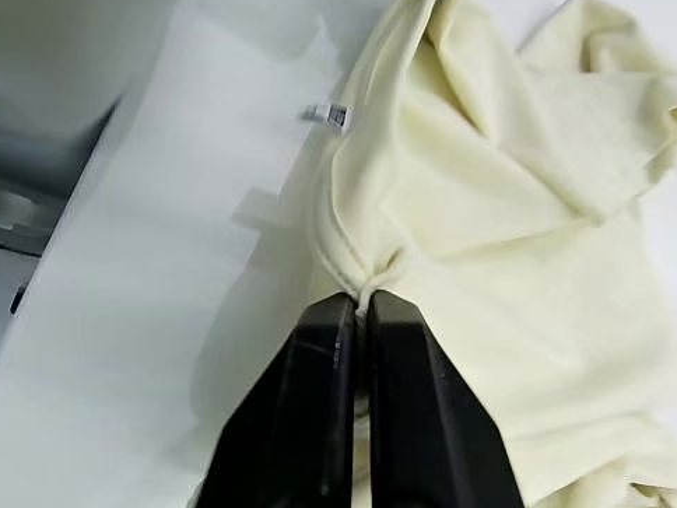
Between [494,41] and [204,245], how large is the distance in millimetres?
153

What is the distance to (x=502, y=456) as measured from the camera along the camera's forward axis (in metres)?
0.058

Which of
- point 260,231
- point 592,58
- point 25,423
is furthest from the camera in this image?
point 592,58

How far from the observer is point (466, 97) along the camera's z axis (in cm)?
17.5

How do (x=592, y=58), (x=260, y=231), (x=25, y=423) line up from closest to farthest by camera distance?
(x=25, y=423)
(x=260, y=231)
(x=592, y=58)

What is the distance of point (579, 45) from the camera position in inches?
8.93

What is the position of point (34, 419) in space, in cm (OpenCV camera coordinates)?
(-8.4, 4.6, 12.1)

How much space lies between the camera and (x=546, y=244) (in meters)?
0.183

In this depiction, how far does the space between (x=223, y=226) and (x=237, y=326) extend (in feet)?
0.120

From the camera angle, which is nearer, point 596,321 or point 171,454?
point 171,454

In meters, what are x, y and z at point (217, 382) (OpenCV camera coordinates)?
(-0.040, 0.042, 0.140)

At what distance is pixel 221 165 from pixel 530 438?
0.152m

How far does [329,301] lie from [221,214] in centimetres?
8.4

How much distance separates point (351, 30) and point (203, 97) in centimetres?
7.8

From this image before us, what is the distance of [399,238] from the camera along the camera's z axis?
113mm

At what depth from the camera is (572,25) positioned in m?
0.233

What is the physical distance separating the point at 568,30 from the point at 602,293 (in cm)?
14.5

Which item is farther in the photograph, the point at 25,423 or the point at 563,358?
the point at 563,358

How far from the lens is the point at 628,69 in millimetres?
219

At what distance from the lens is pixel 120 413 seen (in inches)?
5.05

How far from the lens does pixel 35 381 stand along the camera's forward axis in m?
0.124

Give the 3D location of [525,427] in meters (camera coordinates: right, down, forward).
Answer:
(0.068, 0.063, 0.148)

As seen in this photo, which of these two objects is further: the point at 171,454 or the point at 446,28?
the point at 446,28
